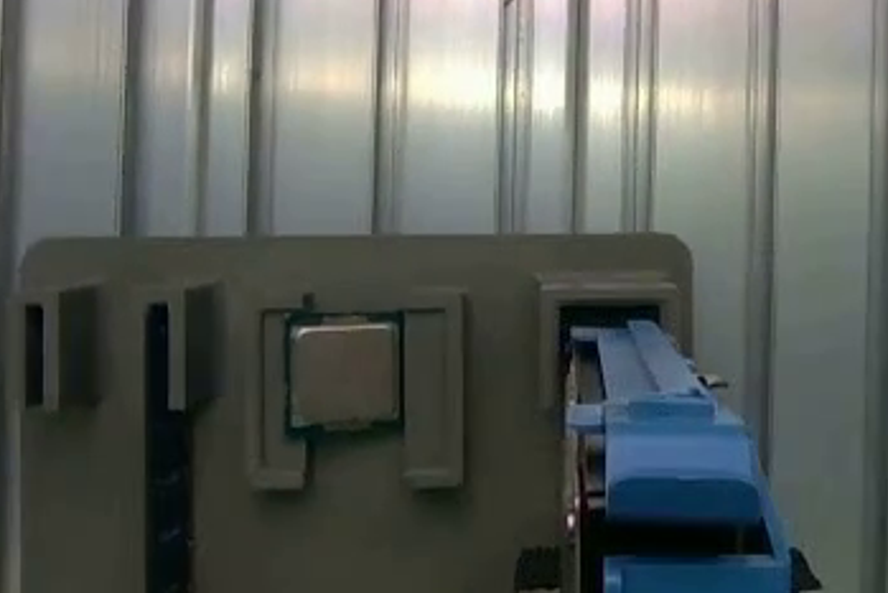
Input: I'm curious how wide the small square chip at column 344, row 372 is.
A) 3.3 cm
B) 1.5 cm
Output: A)
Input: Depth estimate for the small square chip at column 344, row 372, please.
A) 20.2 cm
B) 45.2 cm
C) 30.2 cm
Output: C)
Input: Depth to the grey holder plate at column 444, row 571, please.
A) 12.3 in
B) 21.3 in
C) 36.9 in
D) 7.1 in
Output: A)
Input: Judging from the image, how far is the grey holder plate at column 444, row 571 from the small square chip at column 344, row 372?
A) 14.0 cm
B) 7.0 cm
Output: B)
